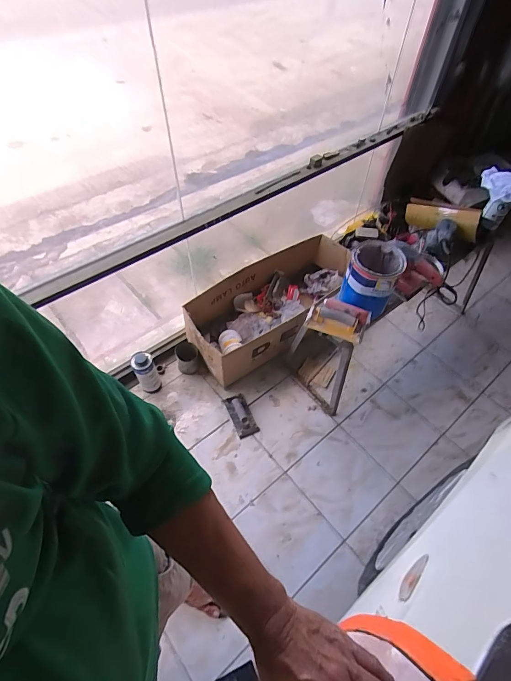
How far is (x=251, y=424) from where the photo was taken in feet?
4.776

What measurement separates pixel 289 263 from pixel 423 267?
72.2cm

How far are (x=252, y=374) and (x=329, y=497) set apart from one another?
0.602 metres

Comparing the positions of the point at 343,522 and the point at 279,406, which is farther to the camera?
the point at 279,406

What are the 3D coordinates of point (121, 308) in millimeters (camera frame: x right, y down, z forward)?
(-974, -231, 2636)

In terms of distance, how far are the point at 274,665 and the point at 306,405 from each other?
1215 millimetres

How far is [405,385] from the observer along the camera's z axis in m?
1.646

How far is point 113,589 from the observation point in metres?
0.339

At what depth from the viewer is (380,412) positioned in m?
1.549

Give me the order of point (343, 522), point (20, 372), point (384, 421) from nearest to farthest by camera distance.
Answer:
1. point (20, 372)
2. point (343, 522)
3. point (384, 421)

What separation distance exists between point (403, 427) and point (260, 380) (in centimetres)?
63.4

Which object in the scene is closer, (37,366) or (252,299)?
(37,366)

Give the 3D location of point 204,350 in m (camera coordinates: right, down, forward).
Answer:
(-0.198, 0.040, 1.423)

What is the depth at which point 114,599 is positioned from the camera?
0.336 meters

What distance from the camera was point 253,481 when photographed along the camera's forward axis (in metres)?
1.343

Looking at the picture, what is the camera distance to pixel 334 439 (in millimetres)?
1475

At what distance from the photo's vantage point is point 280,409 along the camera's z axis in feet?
5.052

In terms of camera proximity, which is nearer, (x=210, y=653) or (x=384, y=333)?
(x=210, y=653)

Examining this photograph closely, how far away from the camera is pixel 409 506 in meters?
1.303

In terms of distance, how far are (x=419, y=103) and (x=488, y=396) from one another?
1367 mm

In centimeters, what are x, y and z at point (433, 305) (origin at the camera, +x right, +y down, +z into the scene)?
(93.4, -18.6, 190.4)

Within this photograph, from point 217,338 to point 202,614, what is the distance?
0.971 m

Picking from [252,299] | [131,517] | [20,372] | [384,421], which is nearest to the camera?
[20,372]
